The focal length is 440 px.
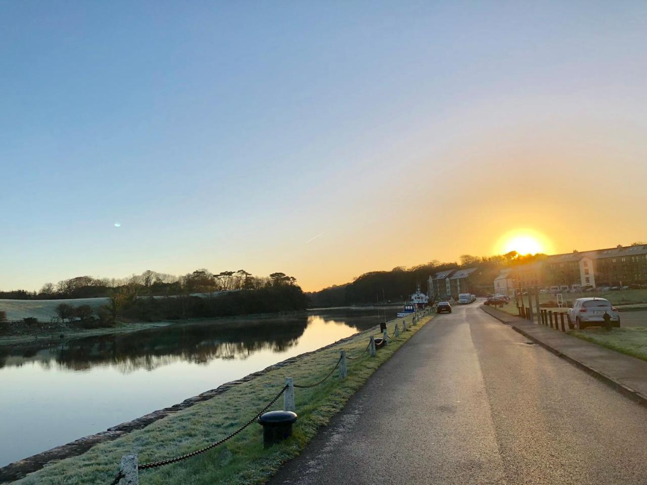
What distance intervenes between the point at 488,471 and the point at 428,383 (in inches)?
242

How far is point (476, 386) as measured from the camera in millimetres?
10844

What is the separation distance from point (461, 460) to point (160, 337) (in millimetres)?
53852

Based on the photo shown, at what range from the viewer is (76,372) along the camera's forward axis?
27141mm

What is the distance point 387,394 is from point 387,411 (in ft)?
5.54

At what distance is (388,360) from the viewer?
1656cm

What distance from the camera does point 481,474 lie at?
544 centimetres

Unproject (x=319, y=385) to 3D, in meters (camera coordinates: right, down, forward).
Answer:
(-0.11, 4.22, 13.05)

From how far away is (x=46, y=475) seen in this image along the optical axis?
818 centimetres

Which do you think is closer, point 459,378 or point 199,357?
point 459,378

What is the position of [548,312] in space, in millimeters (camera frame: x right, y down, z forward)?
(16366, 5088, 32219)

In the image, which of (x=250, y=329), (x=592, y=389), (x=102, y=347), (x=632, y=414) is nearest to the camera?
(x=632, y=414)

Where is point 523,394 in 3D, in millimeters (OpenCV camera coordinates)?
(4401, 3346, 9734)

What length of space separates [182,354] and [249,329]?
27662 millimetres

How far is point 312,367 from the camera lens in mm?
18859

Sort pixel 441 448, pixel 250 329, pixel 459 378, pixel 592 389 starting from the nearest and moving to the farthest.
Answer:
1. pixel 441 448
2. pixel 592 389
3. pixel 459 378
4. pixel 250 329

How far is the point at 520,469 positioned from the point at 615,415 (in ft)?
11.6

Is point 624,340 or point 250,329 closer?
point 624,340

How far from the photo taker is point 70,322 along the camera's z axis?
236 feet

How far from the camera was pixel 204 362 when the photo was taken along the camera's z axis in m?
28.5

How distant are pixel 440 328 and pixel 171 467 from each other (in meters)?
26.3

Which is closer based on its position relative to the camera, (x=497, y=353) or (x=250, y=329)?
(x=497, y=353)

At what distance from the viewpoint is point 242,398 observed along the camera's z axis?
45.7 feet
